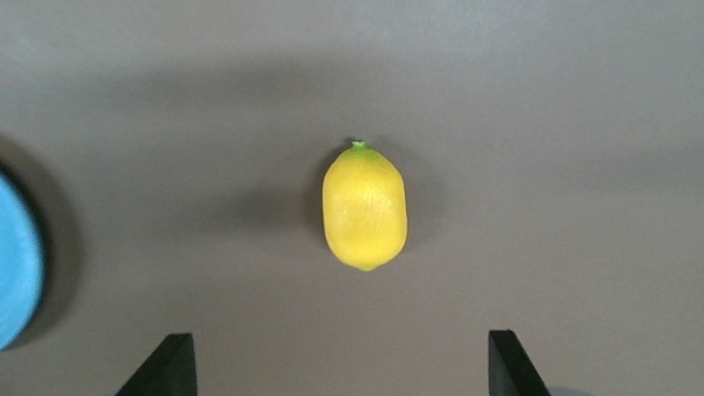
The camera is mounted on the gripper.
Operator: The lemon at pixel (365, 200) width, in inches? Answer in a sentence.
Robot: The real width of the lemon at pixel (365, 200) is roughly 2.2 inches.
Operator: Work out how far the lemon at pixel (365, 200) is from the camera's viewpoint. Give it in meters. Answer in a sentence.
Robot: In camera coordinates, the lemon at pixel (365, 200) has a depth of 0.331 meters.
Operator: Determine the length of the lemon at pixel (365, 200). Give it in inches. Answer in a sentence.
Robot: The object referred to as the lemon at pixel (365, 200) is roughly 3.7 inches long.
